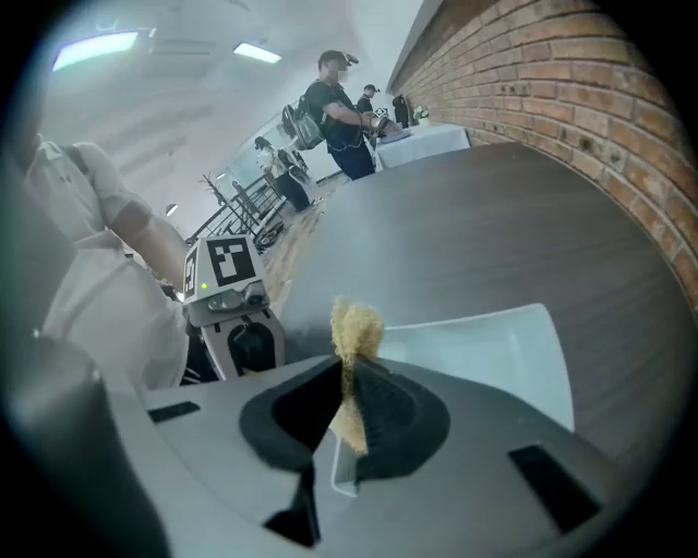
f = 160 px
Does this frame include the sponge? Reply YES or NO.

YES

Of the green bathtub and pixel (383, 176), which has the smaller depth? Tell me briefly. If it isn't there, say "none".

none

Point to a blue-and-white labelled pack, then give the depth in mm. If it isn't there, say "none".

none

